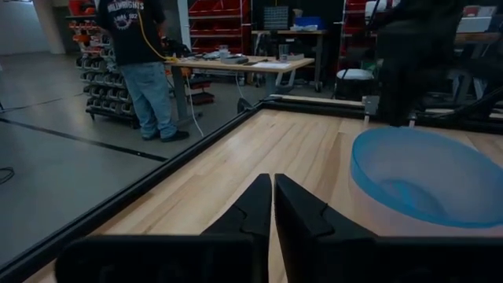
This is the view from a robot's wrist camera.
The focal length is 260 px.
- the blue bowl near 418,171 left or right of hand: right
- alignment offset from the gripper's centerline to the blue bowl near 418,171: 23.0cm to the right, 10.9cm down
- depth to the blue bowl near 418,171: 36.8cm
